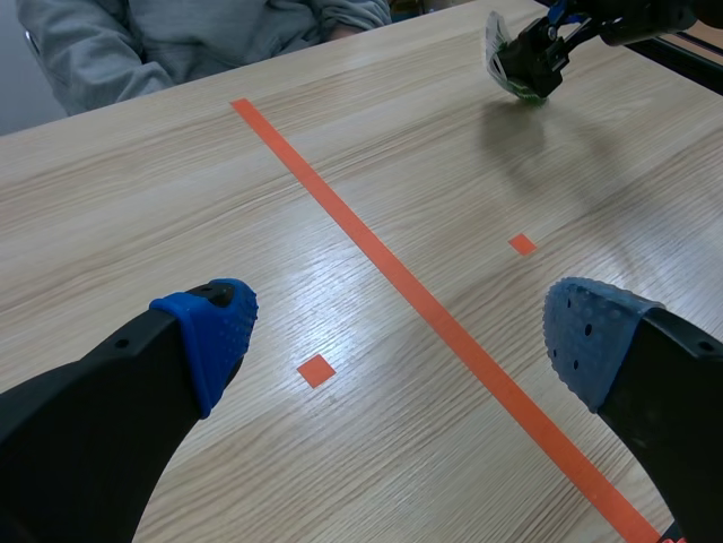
(1) How far away from the viewer does the card at (494, 41) sit?
Solution: about 0.473 m
(2) Is the point at (142, 103) or the point at (87, 65) the nearer one?
Solution: the point at (142, 103)
(3) Find the real distance, not the image one, between the card at (494, 41) and the point at (76, 453).
Solution: about 0.528 m
(4) What's nearer the camera in this picture, the point at (207, 45) or the point at (343, 459)?
Solution: the point at (343, 459)
